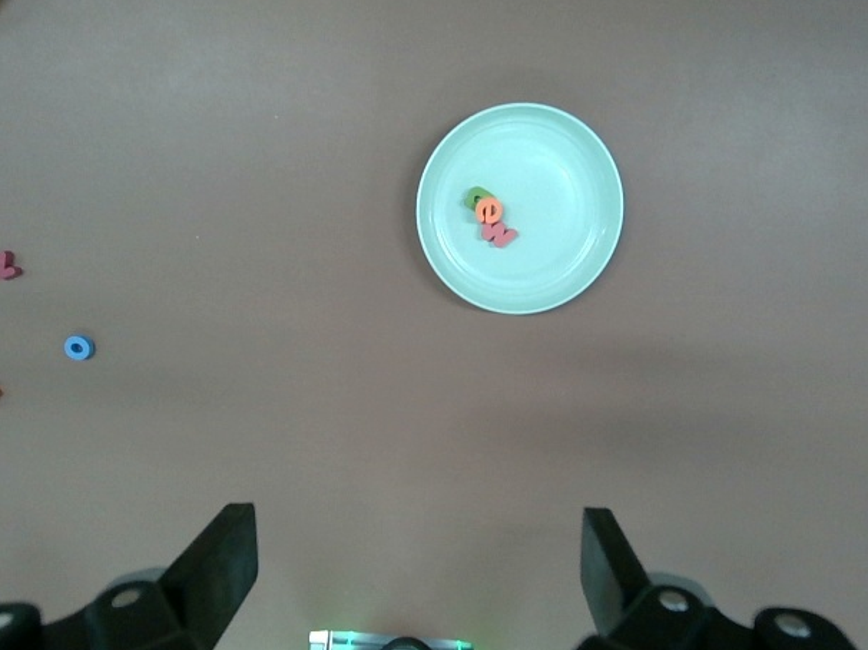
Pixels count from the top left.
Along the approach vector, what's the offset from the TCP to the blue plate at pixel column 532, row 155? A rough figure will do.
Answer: 391 mm
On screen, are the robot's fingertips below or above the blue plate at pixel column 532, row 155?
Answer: below
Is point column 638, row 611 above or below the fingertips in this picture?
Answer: below
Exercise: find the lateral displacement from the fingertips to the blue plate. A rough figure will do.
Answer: right 83 mm
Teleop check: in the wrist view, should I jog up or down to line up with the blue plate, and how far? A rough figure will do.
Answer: up 173 mm
